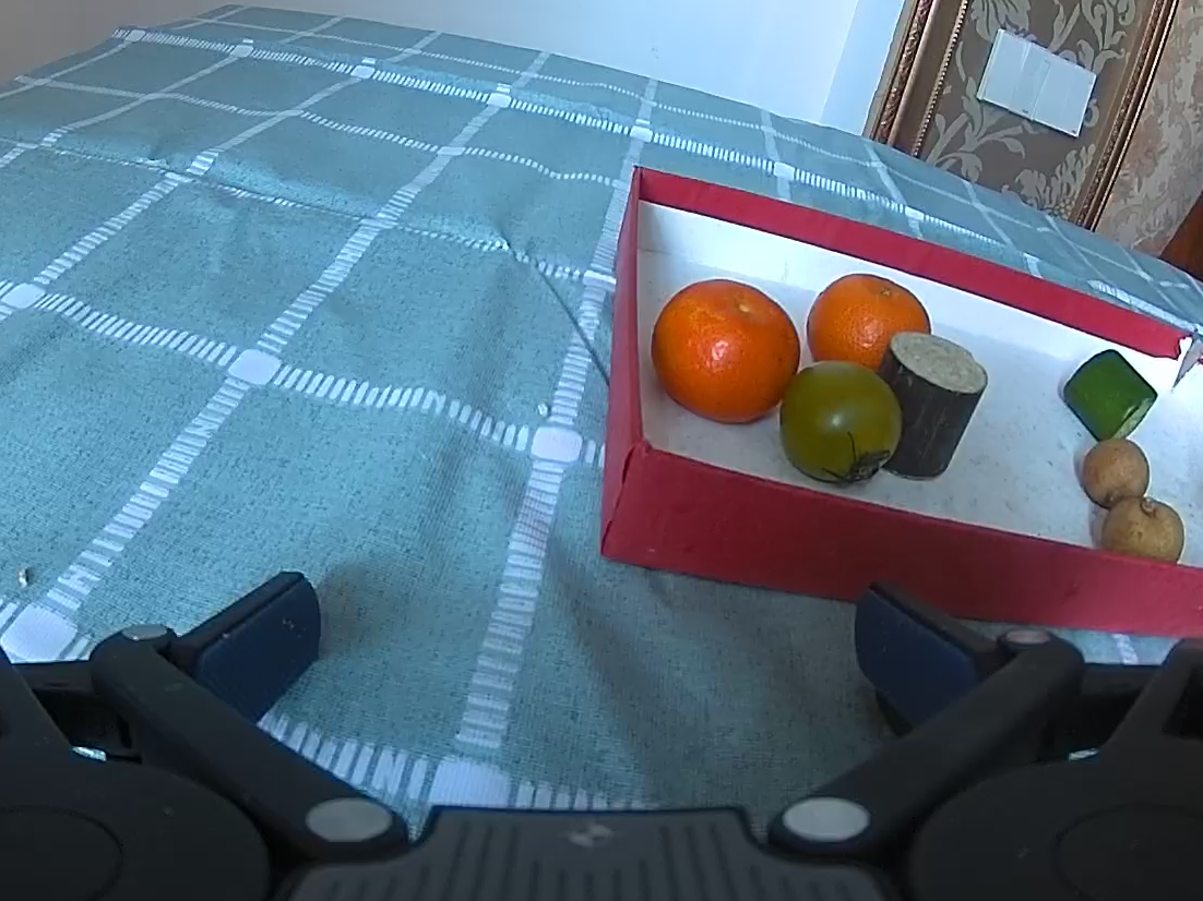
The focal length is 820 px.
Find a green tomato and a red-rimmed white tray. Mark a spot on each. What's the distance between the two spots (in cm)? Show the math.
Green tomato: at (837, 410), depth ≈ 21.3 cm
Red-rimmed white tray: at (995, 538), depth ≈ 17.1 cm
Gap in the image plane ≈ 4.0 cm
Depth gap = 21.3 - 17.1 = 4.2 cm
Straight-line distance = √(gap in the image plane² + depth gap²) = √(4.0² + 4.2²) = 5.8 cm
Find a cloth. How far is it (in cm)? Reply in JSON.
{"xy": [230, 297], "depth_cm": 24.2}
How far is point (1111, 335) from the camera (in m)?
0.347
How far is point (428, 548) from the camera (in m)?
0.179
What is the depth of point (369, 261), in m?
0.280
